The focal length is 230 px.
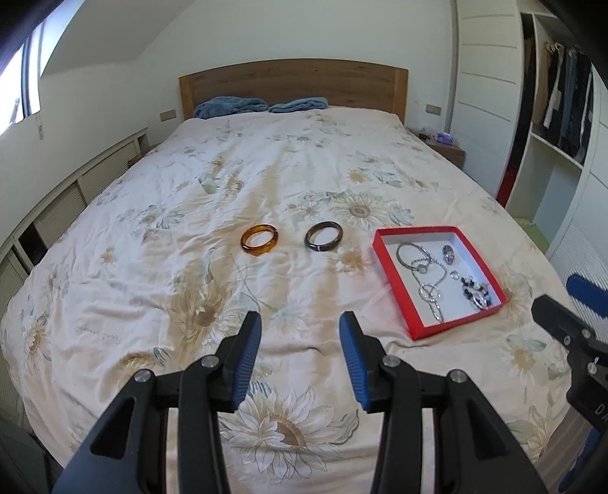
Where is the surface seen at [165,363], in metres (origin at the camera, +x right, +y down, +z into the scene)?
(-0.174, 0.138, 0.241)

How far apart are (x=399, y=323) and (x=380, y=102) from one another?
74.26 inches

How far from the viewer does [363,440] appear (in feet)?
0.61

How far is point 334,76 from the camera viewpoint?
1.41m

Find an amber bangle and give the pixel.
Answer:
[259, 240]

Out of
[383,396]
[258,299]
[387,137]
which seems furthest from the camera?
[387,137]

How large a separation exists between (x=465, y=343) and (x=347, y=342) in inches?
11.29

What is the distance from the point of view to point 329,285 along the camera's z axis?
0.37 m

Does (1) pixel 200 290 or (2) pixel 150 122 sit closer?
(1) pixel 200 290

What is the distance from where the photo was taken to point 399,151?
910 millimetres

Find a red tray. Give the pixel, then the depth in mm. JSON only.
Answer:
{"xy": [388, 262], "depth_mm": 362}

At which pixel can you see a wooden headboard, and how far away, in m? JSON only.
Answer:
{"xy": [293, 87], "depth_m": 1.462}

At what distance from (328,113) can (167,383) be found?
1.55m

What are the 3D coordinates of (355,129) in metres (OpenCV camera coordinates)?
(0.313, -0.728, 1.171)

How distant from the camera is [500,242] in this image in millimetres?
421

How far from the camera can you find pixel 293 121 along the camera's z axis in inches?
46.87

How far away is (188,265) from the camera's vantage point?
1.236 ft

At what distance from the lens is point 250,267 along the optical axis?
1.335 ft

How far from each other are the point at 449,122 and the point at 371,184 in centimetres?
184.7

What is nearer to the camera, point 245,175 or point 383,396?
point 383,396

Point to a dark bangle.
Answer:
(324, 236)
